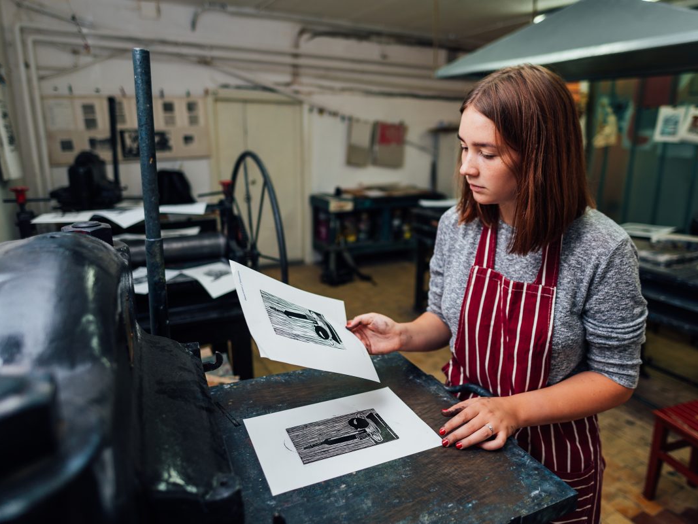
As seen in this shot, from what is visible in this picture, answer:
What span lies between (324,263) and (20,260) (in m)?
4.42

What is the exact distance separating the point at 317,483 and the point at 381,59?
532 cm

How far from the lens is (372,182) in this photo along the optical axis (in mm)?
5567

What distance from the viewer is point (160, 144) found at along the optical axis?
4224 millimetres

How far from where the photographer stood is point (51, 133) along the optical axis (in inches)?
149

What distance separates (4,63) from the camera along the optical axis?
3.02 m

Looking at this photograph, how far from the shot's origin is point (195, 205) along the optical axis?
7.54ft

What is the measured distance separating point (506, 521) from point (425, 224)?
315cm

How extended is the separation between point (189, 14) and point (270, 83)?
924 mm

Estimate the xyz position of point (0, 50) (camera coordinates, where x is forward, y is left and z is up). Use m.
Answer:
(2.91, 2.21, 1.34)

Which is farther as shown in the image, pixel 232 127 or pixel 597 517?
pixel 232 127

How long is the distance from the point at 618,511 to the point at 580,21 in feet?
6.19

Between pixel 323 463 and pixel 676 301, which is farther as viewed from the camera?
pixel 676 301

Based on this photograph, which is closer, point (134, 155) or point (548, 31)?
point (548, 31)

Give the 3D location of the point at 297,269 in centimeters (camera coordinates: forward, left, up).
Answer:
(514, 58, -9)

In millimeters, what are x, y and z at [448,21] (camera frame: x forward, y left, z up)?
(4572, -985, 2387)

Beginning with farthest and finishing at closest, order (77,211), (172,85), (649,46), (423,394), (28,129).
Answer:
(172,85)
(28,129)
(77,211)
(649,46)
(423,394)

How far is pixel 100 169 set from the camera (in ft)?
9.08

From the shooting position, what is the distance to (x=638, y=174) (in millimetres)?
3875

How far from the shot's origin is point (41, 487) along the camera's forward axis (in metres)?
0.25

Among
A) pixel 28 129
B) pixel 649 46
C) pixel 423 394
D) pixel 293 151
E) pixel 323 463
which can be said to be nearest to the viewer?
pixel 323 463

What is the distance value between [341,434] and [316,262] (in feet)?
15.4

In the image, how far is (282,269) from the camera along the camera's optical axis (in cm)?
209
